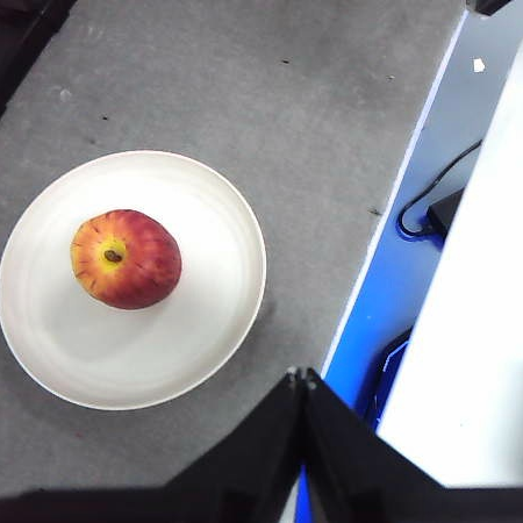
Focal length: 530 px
1. If you set the apple next to the plate located at x=102, y=357 on a table, which would be smaller?
The apple.
2. Determine whether the apple must move left or right to become horizontally centred in the image.
Right.
3. In the image, to move the plate located at x=102, y=357 to the apple, is the direction down or up?
Up.
4. Right or left? Which way must the plate located at x=102, y=357 be moved for it to appear horizontally centred in the photo?
Right.
